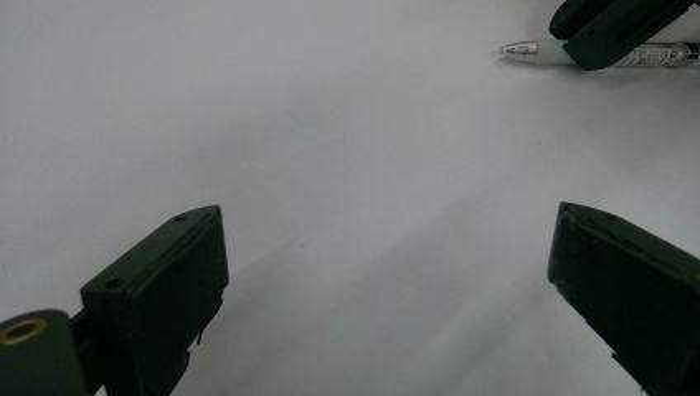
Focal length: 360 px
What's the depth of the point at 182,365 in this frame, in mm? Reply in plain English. The point at 182,365 sits 70 millimetres from the camera.
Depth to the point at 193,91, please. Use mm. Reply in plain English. The depth of the point at 193,91 is 154 millimetres.
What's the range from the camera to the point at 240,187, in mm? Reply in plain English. The point at 240,187 is at a depth of 133 millimetres.
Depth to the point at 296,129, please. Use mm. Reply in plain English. The camera sees the point at 296,129 at a depth of 147 millimetres.
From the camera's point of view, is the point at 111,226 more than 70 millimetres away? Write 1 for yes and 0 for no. 1
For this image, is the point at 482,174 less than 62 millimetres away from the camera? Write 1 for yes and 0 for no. 0
